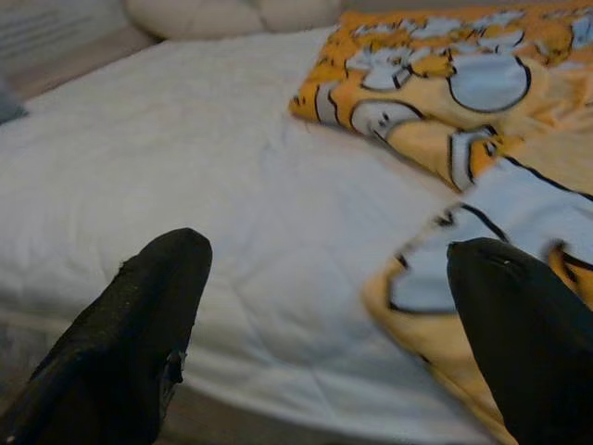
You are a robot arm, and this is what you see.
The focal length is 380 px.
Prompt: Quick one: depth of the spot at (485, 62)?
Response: Its depth is about 20.5 inches.

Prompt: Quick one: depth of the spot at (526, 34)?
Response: Its depth is about 34.2 inches.

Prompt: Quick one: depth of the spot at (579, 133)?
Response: Its depth is about 16.5 inches.

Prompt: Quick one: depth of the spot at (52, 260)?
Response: Its depth is about 18.5 inches.

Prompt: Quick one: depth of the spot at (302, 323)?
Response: Its depth is about 14.4 inches.

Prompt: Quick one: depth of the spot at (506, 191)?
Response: Its depth is about 13.7 inches.

